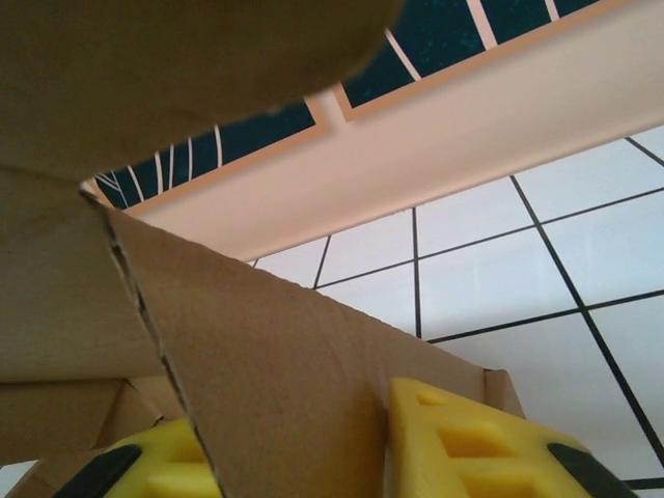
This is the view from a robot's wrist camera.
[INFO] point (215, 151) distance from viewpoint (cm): 48.3
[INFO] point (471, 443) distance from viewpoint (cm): 7.1
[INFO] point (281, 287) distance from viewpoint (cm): 8.2
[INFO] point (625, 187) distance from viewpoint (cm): 31.0
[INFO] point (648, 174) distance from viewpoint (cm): 31.1
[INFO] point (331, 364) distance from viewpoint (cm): 8.4
